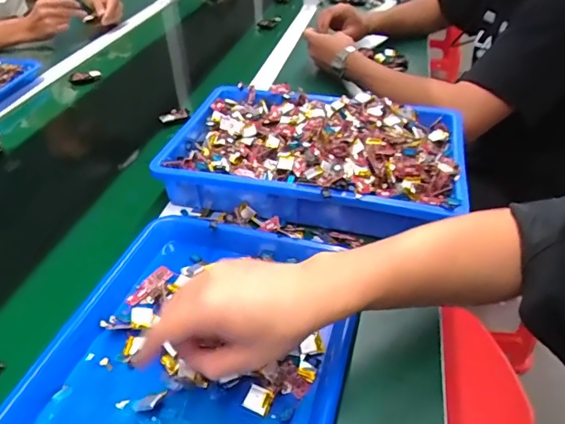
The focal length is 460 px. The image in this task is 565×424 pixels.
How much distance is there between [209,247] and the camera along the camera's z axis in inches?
20.94

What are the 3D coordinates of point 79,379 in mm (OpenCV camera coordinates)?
(-177, 146, 404)

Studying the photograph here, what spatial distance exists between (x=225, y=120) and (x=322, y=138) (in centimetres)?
16.1

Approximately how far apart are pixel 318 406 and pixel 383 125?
341 millimetres

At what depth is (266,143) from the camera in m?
0.635

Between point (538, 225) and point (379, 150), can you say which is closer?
point (538, 225)

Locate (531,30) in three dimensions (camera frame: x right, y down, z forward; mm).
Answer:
(352, -257, 654)

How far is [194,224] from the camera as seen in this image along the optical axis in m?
0.527

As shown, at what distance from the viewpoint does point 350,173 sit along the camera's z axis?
1.729 feet

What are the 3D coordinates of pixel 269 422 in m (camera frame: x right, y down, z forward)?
(-0.010, 0.169, 0.371)

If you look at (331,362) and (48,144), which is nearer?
(331,362)

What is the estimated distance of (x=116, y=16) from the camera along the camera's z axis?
1.135 metres

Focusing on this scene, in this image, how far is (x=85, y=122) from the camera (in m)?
1.275

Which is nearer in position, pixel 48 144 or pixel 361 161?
pixel 361 161

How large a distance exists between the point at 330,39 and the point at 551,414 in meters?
0.751

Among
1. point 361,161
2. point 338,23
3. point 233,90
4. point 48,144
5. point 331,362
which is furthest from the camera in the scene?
point 48,144

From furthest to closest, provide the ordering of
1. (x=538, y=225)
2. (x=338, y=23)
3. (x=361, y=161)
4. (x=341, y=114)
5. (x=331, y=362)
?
1. (x=338, y=23)
2. (x=341, y=114)
3. (x=361, y=161)
4. (x=331, y=362)
5. (x=538, y=225)

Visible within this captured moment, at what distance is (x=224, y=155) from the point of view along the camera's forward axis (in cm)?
61.0

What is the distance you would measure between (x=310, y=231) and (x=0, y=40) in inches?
36.63

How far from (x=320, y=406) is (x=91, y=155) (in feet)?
3.889

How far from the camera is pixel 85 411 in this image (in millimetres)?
381

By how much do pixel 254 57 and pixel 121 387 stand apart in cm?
100.7

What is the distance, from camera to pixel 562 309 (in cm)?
35.5
